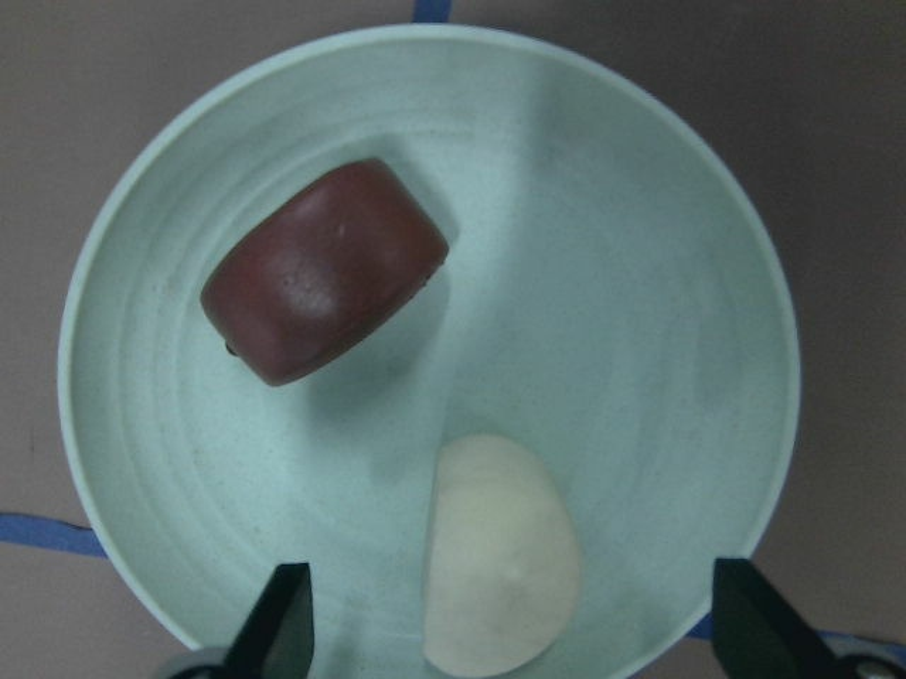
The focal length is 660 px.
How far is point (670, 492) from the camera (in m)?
0.20
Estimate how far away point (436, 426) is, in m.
0.20
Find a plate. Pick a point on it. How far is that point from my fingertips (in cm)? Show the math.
Where the fingertips would meet: pixel (507, 577), depth ≈ 16.0 cm
Plate: pixel (678, 256), depth ≈ 18.7 cm
Forward = object depth - fingertip depth = 18.7 - 16.0 = 2.7 cm
Right of the fingertips ≈ 5.1 cm
Down from the fingertips ≈ -8.2 cm
Total distance = √(forward² + right² + down²) = √(2.7² + 5.1² + (-8.2)²) = 10.0 cm
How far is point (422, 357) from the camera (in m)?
0.20
